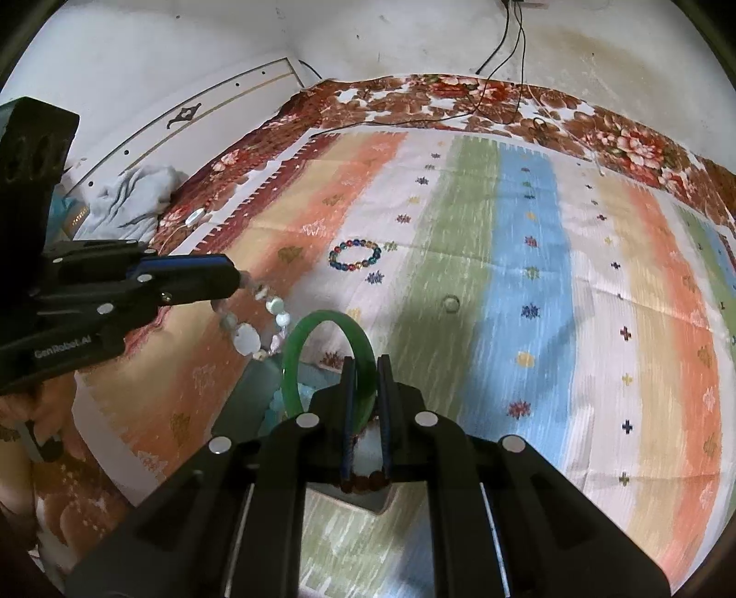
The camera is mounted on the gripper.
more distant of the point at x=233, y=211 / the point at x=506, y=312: point at x=233, y=211
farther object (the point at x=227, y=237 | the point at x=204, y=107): point at x=204, y=107
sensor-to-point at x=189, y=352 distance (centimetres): 30
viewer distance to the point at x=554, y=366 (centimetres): 23
